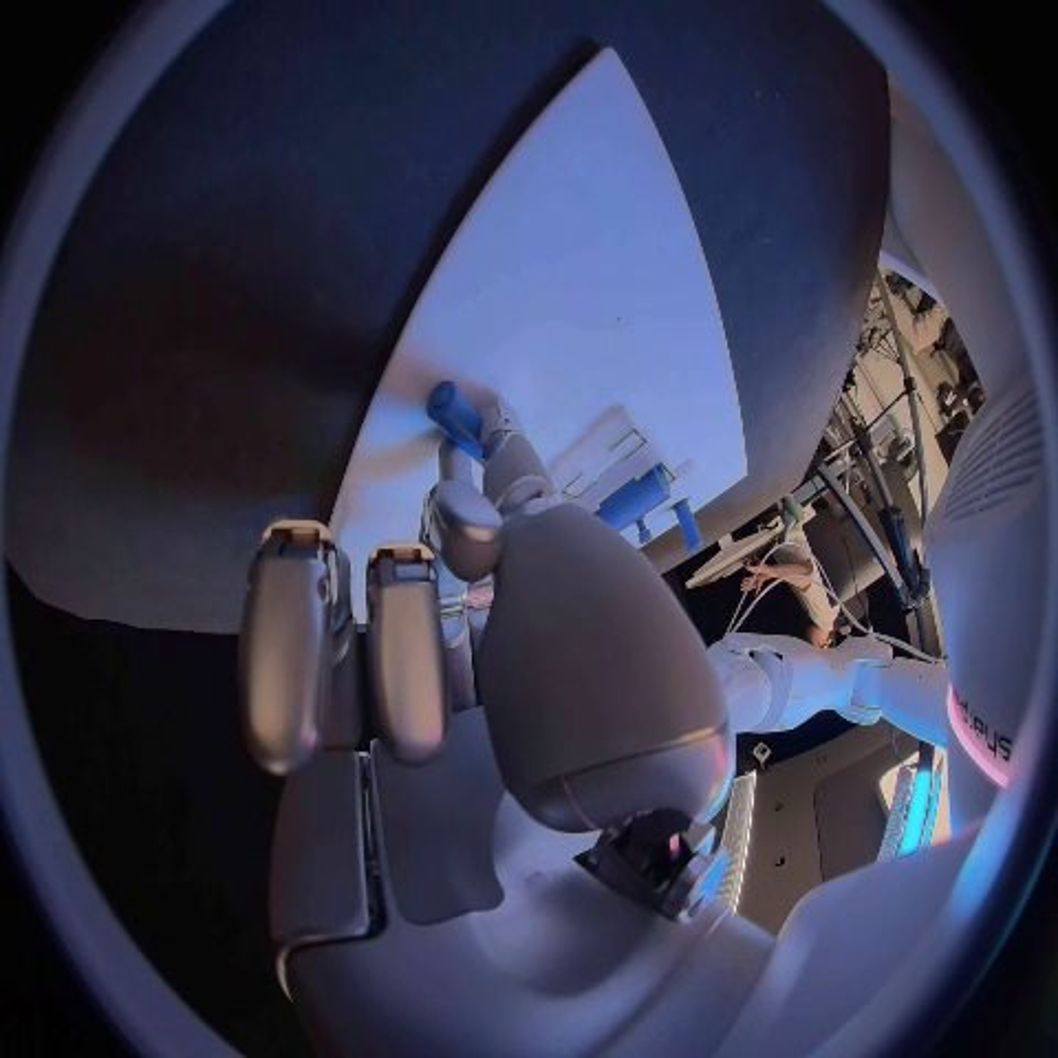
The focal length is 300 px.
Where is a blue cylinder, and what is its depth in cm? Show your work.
Pixel: (446, 406)
Opposite edges: (433, 391), (479, 441)
Size in the image = sqrt((479 - 433)^2 + (441 - 391)^2) = 68 px
Physical size ≈ 2.5 cm
Distance from the camera = focal length * physical size / size in the image = 300 * 2.5 / 68 = 11.0 cm
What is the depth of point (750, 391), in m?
0.17
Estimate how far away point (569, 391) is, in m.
0.13
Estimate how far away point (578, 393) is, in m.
0.14
